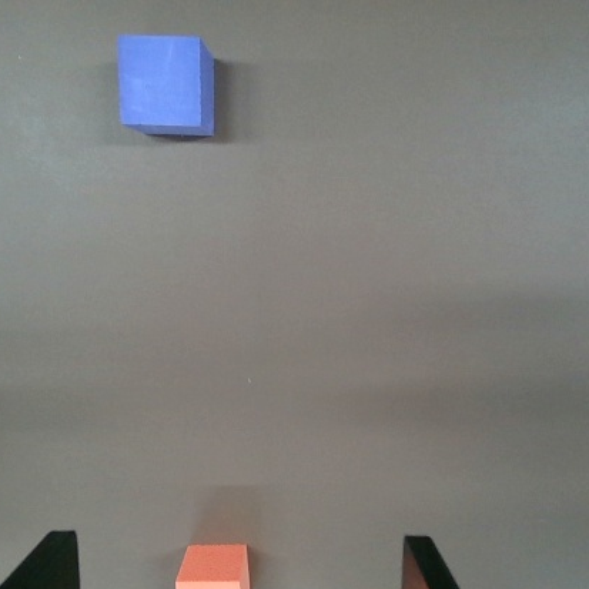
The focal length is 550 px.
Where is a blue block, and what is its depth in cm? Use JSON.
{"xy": [166, 70], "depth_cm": 39.1}
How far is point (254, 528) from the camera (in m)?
0.552
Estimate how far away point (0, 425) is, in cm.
53.1
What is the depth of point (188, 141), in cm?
46.0
